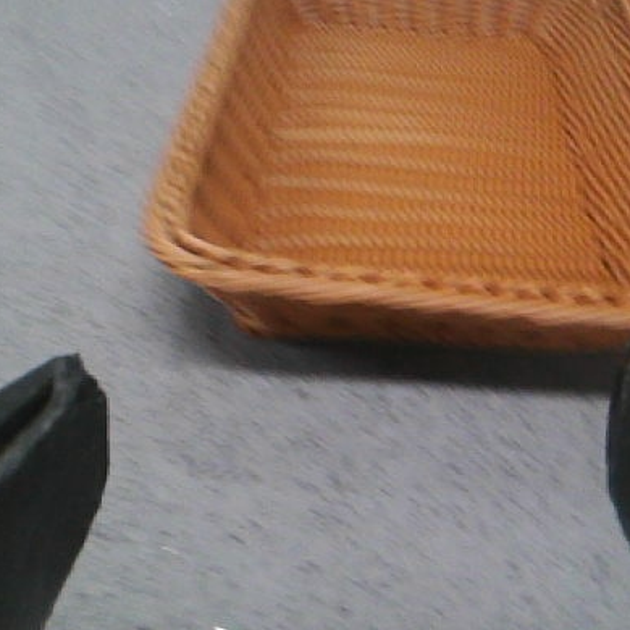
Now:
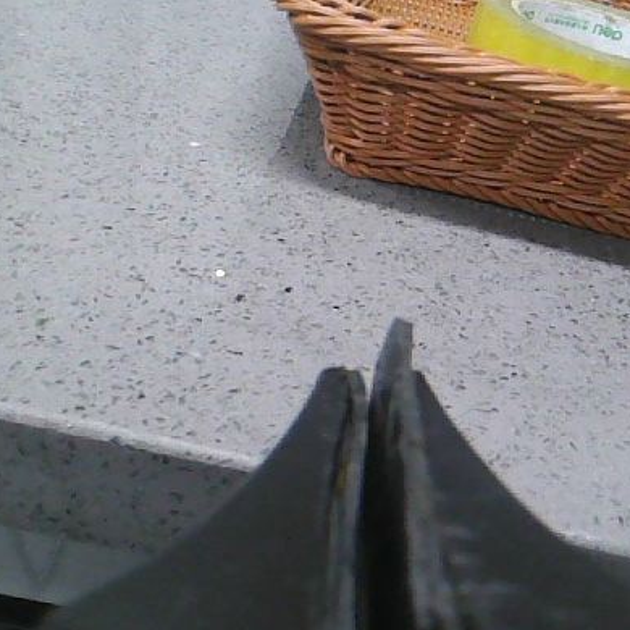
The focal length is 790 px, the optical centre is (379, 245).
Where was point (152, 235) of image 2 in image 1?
hidden
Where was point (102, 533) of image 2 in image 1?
out of view
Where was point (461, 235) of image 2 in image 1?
[359, 393]
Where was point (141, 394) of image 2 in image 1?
out of view
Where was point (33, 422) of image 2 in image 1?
out of view
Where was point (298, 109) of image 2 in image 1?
hidden
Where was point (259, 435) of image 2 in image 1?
out of view
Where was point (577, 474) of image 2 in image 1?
out of view
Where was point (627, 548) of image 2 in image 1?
out of view
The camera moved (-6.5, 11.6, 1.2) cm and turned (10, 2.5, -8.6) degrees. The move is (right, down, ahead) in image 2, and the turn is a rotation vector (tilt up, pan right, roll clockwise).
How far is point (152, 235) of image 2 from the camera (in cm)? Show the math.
Same point in image 1: hidden, so can't triangulate
Depth ≈ 24.8 cm
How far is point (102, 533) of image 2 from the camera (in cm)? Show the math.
Same point in image 1: out of view, so can't triangulate
Depth ≈ 19.0 cm
